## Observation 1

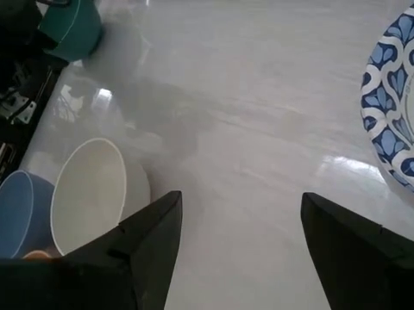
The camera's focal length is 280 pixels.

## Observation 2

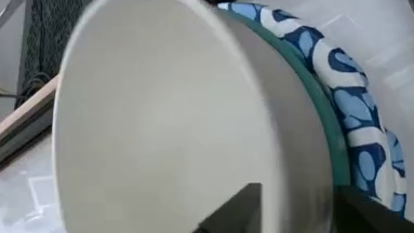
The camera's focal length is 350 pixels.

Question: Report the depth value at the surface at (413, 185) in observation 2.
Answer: Estimated at 0.169 meters.

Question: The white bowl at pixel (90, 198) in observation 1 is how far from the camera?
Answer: Roughly 0.397 meters from the viewpoint.

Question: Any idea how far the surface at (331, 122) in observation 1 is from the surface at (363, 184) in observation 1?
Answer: I'd say 0.071 meters.

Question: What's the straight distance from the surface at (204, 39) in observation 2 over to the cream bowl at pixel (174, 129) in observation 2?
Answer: Roughly 0.060 meters.

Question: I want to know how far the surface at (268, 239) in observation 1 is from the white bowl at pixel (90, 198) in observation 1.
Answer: That's roughly 0.252 meters.

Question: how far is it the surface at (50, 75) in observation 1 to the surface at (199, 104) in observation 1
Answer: 0.505 meters or so.

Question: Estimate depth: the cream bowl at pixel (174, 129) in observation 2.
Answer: Close to 0.193 meters.

